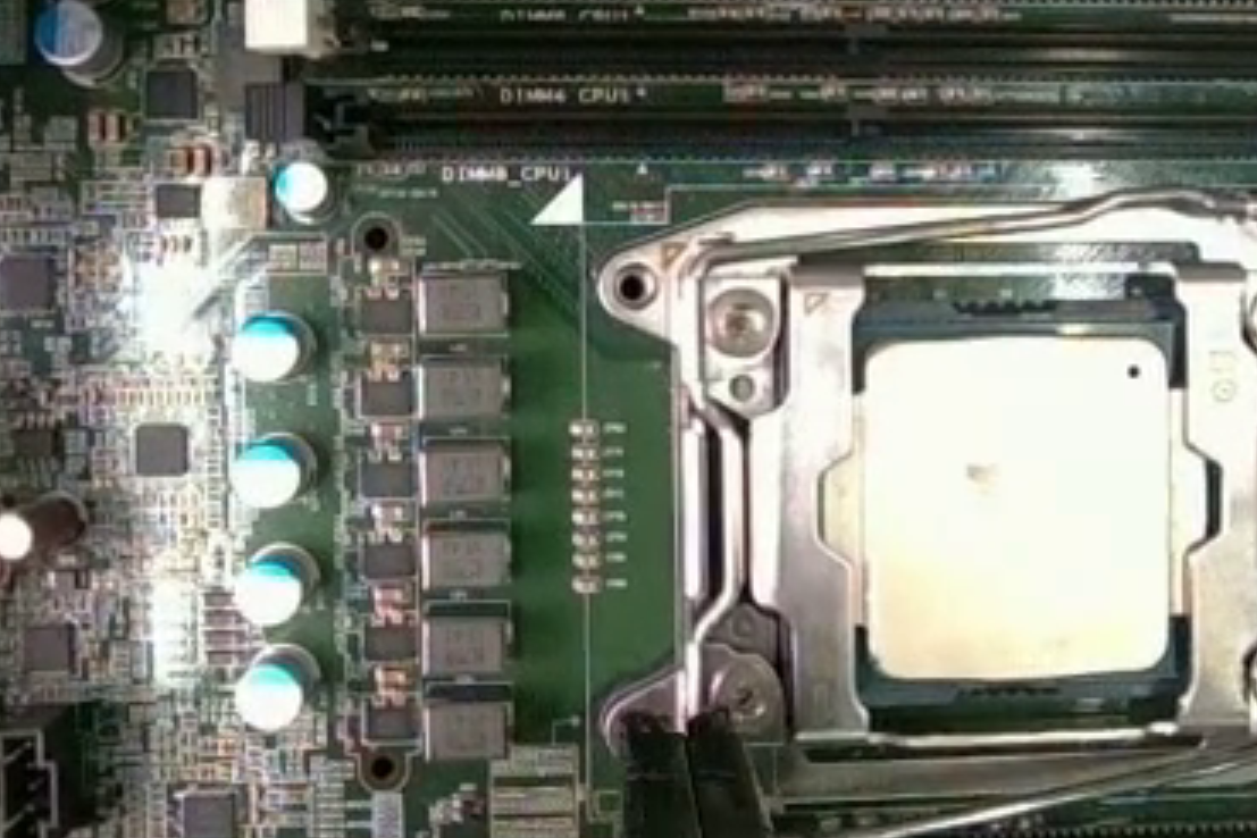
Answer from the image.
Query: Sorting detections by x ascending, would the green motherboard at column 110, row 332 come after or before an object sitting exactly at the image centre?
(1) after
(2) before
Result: 2
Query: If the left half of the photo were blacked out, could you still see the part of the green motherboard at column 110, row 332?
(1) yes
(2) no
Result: 2
